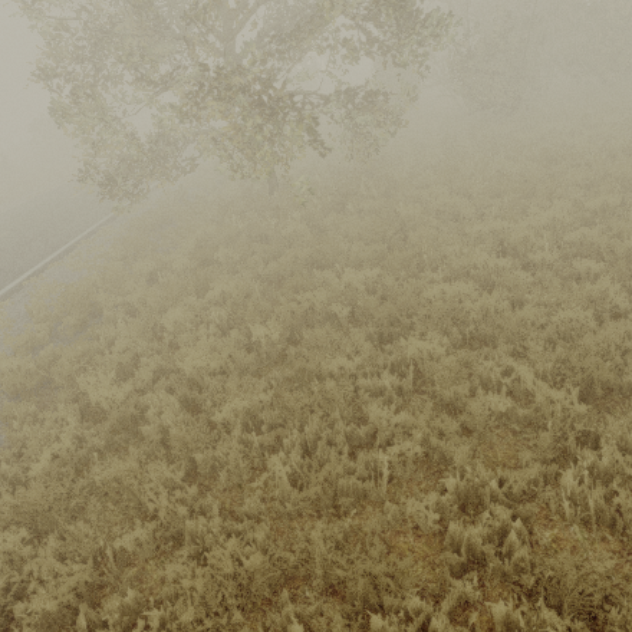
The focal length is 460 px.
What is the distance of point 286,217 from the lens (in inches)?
451

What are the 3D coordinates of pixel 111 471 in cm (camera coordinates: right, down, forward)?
(-229, 172, 540)

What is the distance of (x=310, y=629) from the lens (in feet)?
13.1

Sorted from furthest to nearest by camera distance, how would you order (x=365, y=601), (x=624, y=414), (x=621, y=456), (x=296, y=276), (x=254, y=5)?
(x=254, y=5), (x=296, y=276), (x=624, y=414), (x=621, y=456), (x=365, y=601)

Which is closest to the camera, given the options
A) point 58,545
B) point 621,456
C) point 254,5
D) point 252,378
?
point 621,456

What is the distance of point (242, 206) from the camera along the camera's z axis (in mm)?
13568

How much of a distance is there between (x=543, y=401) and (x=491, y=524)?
145 centimetres

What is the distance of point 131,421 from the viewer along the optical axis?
6735 millimetres

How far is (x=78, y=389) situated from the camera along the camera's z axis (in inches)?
290

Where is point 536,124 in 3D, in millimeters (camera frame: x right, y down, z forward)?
(8088, -7045, 16060)

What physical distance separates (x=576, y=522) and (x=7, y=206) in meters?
26.7

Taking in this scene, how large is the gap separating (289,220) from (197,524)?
801cm

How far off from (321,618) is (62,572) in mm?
2533

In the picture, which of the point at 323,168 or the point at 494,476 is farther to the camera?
the point at 323,168

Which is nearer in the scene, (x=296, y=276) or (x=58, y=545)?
(x=58, y=545)

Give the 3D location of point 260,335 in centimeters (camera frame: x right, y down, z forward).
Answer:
(-84, 27, 714)

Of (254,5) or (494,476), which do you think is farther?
(254,5)

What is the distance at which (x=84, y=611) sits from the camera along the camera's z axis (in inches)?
164

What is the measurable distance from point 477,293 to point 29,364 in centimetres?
720

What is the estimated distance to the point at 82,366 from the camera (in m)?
8.04

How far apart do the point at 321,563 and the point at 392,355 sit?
2.92 meters

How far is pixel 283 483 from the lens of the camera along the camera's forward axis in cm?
493

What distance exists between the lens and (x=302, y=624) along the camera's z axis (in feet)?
12.2
